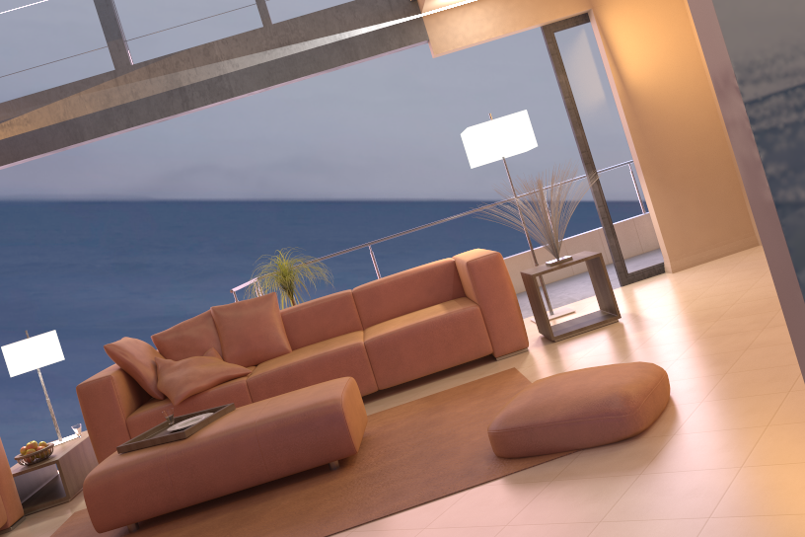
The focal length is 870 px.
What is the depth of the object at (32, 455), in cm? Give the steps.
Edge pixels: (15, 460), (53, 448)
Physical size ≈ 25.3 cm
Apparent size = √((53 - 15)² + (460 - 448)²) = 40 px
Depth = focal length · physical size / apparent size = 870 · 25.3 / 40 = 550.3 cm
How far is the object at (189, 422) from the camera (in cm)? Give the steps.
Edge pixels: (167, 431), (211, 412)
Physical size ≈ 24.1 cm
Apparent size = √((211 - 167)² + (431 - 412)²) = 48 px
Depth = focal length · physical size / apparent size = 870 · 24.1 / 48 = 436.8 cm
